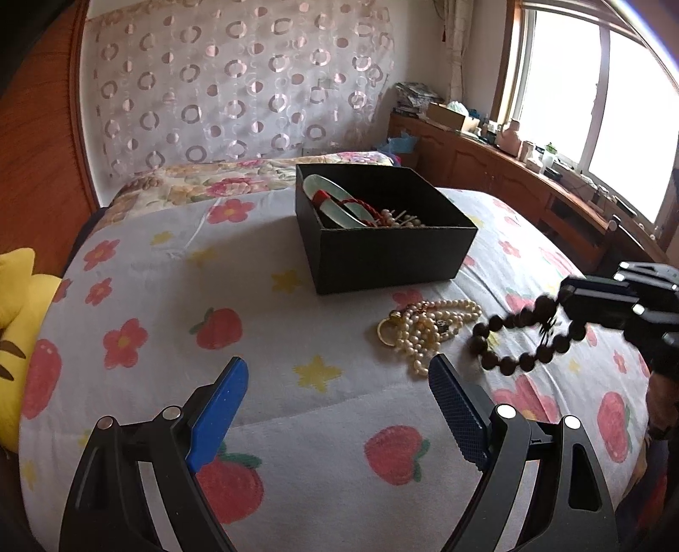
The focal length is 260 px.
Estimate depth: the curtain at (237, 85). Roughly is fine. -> It's 1.31 meters away.
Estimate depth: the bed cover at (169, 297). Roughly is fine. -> It's 0.17 meters away.
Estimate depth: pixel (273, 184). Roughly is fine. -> It's 0.96 meters away.
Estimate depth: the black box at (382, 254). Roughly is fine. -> It's 0.18 meters away.
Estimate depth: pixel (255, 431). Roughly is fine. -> It's 0.12 meters away.
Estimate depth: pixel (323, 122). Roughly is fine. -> It's 1.74 meters away.
